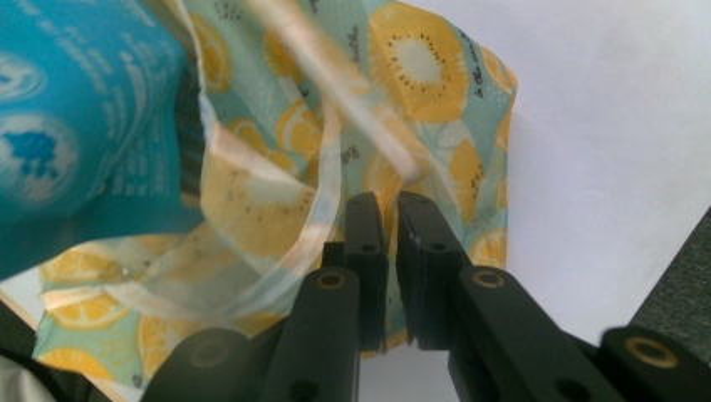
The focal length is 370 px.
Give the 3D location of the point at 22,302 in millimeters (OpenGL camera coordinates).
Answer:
(-270, -83, -294)

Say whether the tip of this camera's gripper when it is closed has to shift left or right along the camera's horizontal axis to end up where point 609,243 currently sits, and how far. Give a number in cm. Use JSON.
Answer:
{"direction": "right", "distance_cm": 15.6}

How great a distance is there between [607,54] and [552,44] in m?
0.035

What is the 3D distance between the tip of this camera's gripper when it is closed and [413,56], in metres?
0.072

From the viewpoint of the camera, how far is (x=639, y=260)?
23.1cm

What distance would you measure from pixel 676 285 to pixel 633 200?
872 millimetres

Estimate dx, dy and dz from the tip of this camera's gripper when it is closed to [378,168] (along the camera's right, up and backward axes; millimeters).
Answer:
(-1, 17, -9)

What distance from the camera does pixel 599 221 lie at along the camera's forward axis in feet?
0.771

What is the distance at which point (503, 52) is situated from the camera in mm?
248

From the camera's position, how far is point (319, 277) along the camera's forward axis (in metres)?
0.070

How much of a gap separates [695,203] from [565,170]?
3.10 inches

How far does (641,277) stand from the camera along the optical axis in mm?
230

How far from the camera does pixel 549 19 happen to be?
0.802ft

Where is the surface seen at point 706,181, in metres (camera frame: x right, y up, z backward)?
(0.221, 0.012, -0.227)

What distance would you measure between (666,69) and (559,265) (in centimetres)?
14.3

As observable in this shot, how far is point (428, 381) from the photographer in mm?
246

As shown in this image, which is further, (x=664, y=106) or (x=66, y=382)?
(x=66, y=382)

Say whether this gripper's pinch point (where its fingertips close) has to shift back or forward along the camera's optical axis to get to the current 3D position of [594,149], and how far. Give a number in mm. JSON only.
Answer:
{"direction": "forward", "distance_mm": 125}

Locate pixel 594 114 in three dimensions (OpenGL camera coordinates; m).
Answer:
(0.158, 0.056, -0.238)

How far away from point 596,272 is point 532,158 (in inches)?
3.31

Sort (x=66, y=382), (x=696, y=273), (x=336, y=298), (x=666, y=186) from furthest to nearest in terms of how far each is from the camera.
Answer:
1. (x=696, y=273)
2. (x=66, y=382)
3. (x=666, y=186)
4. (x=336, y=298)

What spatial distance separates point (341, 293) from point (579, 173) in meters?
0.231

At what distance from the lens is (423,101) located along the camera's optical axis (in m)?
0.144

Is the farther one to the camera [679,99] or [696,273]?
[696,273]

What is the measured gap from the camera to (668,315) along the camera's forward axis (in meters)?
0.863

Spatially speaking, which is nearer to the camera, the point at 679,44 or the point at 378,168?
the point at 378,168

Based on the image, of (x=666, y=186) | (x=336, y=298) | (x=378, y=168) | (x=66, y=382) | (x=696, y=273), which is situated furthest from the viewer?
(x=696, y=273)
